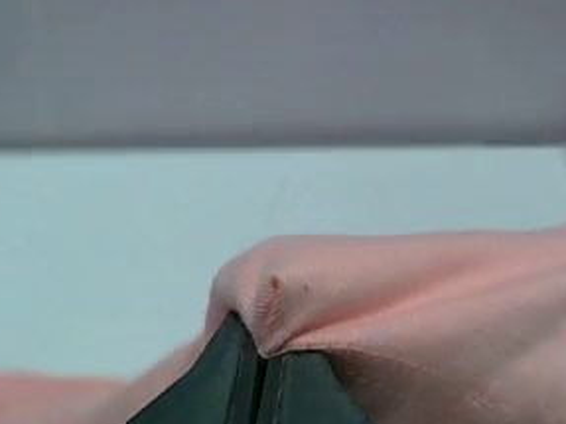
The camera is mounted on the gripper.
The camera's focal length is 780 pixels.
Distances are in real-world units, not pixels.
**Question:** What's the distance between the spot at <452, 186> and the spot at <415, 423>? A rough figure will do.
**Answer:** 27 in

**Question:** What's the distance between the spot at <440, 95> and the spot at <249, 184>? A rough figure will do.
**Answer:** 9 in

**Question:** What's the distance between the spot at <330, 284> and the spot at <241, 210>? A rough figure will do.
**Answer:** 24 in

**Question:** How far is the spot at <415, 423> from me, looking through this camera? A rough figure will do.
**Answer:** 5 in

**Question:** how far away is the spot at <440, 95> from the camera in this shot
A rough figure will do.
**Answer:** 32 in

**Question:** Tell me how far into the scene the spot at <249, 184> sits, measured from the camera. A rough figure will do.
**Answer:** 30 in

**Question:** Let me know the depth of the spot at <543, 87>. A rough figure will do.
**Answer:** 32 in

